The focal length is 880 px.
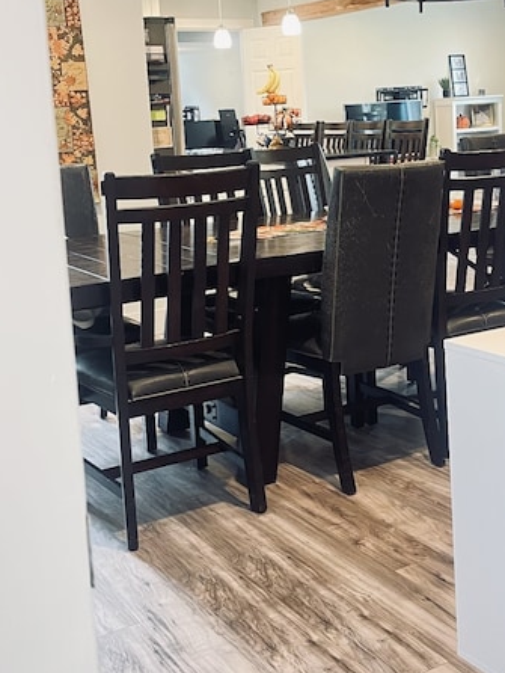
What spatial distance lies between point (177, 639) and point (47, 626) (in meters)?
1.73

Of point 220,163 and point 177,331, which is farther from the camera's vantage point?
point 220,163

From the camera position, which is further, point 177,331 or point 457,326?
point 457,326

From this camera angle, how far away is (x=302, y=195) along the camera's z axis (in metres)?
4.13

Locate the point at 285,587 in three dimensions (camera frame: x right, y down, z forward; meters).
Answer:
(0.09, 0.66, 2.44)

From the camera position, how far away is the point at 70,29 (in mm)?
5168

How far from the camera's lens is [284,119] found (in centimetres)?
892

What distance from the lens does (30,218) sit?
22.8 inches

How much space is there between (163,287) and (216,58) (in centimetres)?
866

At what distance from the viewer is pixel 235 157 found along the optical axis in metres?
3.84

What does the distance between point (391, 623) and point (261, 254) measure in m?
1.21

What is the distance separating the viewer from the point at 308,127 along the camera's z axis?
707cm

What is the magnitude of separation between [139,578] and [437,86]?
819 centimetres

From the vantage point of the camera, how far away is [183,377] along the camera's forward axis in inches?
108

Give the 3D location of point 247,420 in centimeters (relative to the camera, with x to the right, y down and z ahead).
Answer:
(-1, 26, 283)

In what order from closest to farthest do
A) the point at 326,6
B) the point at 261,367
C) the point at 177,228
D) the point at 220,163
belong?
1. the point at 177,228
2. the point at 261,367
3. the point at 220,163
4. the point at 326,6

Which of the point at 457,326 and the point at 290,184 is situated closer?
the point at 457,326

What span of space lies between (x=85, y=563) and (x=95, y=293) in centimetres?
204

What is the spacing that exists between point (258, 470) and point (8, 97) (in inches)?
94.0

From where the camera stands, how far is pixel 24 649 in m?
0.63

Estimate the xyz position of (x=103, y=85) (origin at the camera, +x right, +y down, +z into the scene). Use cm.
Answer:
(-91, -154, 535)

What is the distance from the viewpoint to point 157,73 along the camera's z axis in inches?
283

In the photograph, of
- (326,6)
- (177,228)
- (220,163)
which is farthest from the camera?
(326,6)
